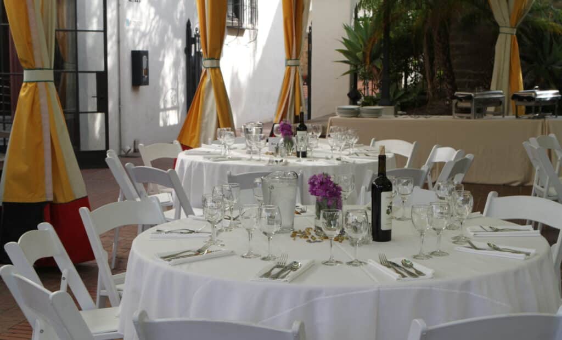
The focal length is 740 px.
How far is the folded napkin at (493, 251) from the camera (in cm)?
265.2
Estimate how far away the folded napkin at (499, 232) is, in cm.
294.9
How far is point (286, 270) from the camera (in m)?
2.406
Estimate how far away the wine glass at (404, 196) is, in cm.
322.5
